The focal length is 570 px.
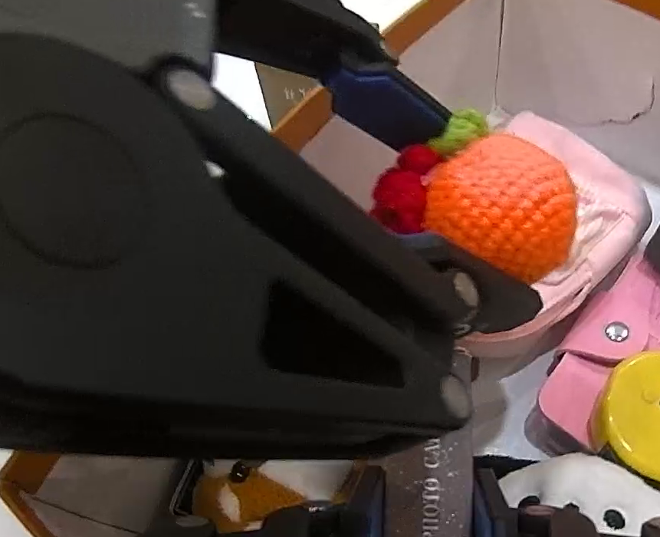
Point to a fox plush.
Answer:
(249,490)

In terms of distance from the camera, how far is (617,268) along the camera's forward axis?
0.222 metres

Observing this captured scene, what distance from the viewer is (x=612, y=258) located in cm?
21.8

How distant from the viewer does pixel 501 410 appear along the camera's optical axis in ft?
0.750

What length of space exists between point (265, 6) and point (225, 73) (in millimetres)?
283

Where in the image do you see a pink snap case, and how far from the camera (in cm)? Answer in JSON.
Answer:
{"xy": [625, 329], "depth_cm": 20.9}

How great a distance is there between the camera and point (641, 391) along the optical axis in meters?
0.177

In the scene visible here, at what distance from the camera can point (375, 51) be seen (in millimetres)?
138

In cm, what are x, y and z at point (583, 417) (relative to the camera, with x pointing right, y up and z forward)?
(9.3, -5.4, 19.2)

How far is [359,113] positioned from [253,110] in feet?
0.724

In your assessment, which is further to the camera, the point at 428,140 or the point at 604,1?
the point at 604,1

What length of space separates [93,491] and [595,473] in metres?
0.157

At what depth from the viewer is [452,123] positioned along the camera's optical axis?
0.146 metres

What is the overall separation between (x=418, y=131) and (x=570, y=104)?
6.32 inches

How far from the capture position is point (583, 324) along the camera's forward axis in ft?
0.708

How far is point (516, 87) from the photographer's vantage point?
28.3 cm

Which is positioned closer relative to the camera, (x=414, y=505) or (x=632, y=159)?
(x=414, y=505)

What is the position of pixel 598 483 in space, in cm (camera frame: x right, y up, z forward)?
(8.0, -6.4, 15.0)

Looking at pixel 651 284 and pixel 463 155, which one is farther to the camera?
pixel 651 284
